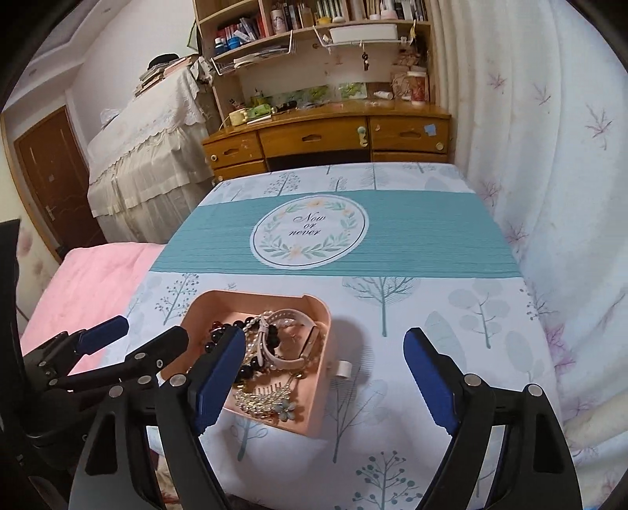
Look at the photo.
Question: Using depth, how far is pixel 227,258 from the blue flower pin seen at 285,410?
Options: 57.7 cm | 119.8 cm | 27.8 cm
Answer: 27.8 cm

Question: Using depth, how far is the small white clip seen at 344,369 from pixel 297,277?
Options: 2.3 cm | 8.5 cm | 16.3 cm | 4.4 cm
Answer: 16.3 cm

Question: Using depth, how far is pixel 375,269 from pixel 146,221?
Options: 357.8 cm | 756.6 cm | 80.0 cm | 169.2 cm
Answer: 169.2 cm

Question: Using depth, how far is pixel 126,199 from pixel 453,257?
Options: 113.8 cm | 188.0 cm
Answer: 188.0 cm

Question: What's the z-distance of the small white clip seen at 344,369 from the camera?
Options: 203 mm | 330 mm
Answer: 203 mm

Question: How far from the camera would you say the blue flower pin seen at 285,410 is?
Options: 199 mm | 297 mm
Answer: 199 mm

